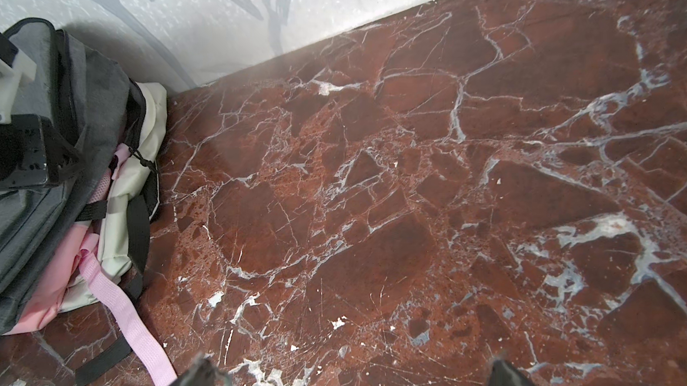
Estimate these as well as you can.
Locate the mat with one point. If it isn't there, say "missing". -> missing
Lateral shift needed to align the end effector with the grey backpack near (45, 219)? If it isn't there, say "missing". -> Left by 36.9 cm.
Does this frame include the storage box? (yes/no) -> No.
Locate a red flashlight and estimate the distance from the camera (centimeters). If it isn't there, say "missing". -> missing
